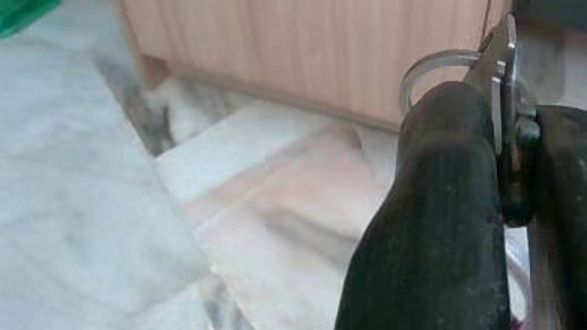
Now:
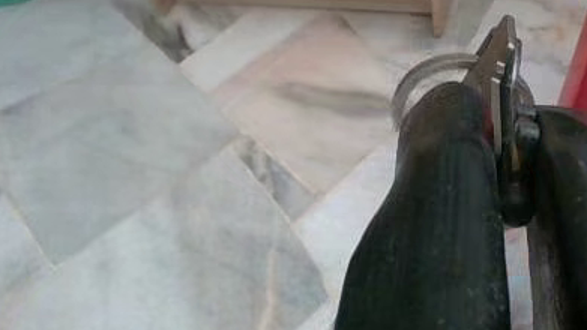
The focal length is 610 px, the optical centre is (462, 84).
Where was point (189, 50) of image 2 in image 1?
[171, 141]
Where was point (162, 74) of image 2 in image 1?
[133, 168]
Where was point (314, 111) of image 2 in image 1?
[304, 256]
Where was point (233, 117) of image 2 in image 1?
[206, 246]
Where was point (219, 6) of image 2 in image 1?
[218, 90]
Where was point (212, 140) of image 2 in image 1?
[174, 273]
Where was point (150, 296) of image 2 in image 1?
out of view
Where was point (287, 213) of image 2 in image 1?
out of view
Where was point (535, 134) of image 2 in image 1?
on the gripper
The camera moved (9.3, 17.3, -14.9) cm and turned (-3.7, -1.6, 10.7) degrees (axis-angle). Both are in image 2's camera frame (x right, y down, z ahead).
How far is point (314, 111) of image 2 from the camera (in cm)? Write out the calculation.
Match in image 1: (304, 256)
Lens distortion: small
Corrected for the turn = (304, 256) rotated by (3.7, 1.6, -10.7) degrees = (355, 237)
Parallax in y = 237 - 111 = 126 px
Pixels from centre = 237 - 84 = 153 px
Depth = (focal length * move down - pixels from centre * move ahead) / parallax = (610 * 17.3 - 153 * (-14.9)) / 126 = (10553 - (-2279.7)) / 126 = 12832.7 / 126 = 101.8 cm
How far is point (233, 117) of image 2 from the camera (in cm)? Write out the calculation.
Match in image 1: (206, 246)
Lens distortion: small
Corrected for the turn = (206, 246) rotated by (3.7, 1.6, -10.7) degrees = (260, 245)
Parallax in y = 245 - 117 = 128 px
Pixels from centre = 245 - 84 = 161 px
Depth = (focal length * move down - pixels from centre * move ahead) / parallax = (610 * 17.3 - 161 * (-14.9)) / 128 = (10553 - (-2398.9)) / 128 = 12951.9 / 128 = 101.2 cm
